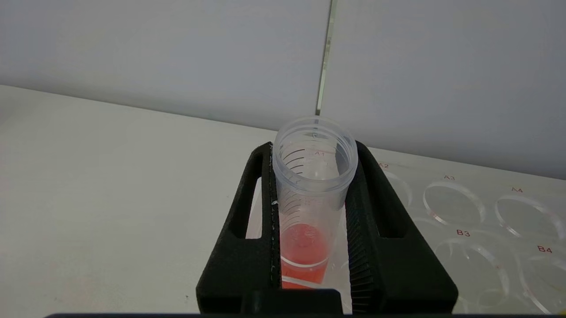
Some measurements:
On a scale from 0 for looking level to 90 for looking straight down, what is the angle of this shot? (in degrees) About 44 degrees
